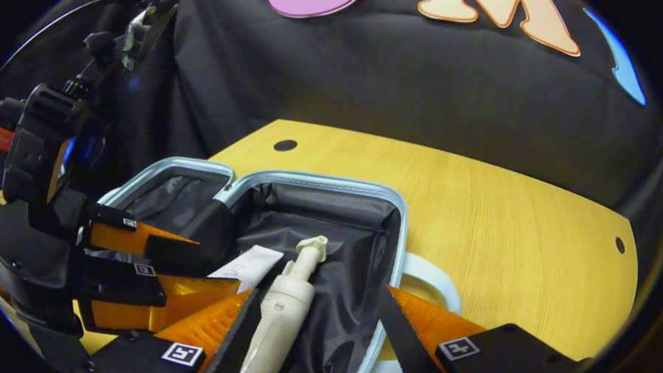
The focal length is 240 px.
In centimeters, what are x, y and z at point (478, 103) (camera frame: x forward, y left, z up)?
(47.6, -37.8, 24.3)

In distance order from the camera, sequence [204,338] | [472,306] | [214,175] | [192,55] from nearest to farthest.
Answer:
[204,338]
[472,306]
[214,175]
[192,55]

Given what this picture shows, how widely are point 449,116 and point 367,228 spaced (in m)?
0.450

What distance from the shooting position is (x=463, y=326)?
0.082 m

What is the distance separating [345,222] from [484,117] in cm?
49.7

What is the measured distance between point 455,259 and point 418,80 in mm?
483

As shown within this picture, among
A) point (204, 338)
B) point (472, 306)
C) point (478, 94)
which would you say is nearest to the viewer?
point (204, 338)

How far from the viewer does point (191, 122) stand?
788mm

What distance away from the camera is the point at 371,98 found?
24.09 inches

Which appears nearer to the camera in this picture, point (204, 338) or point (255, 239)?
point (204, 338)

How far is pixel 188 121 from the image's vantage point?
2.519 ft

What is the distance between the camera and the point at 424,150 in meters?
0.609

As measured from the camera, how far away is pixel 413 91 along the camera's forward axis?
54.5 centimetres

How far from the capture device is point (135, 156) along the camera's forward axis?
734 millimetres

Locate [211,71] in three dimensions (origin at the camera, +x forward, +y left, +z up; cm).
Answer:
(66.9, 42.4, 47.9)

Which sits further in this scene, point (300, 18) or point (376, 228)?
point (300, 18)

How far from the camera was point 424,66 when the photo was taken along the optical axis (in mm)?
487

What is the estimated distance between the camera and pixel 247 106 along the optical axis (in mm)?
817

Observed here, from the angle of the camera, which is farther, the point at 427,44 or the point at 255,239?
the point at 427,44

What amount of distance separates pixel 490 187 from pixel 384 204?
37.1 centimetres

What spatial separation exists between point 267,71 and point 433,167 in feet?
2.001

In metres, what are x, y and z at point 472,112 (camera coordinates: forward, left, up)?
(0.501, -0.369, 0.219)

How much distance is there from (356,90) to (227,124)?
54.3 centimetres
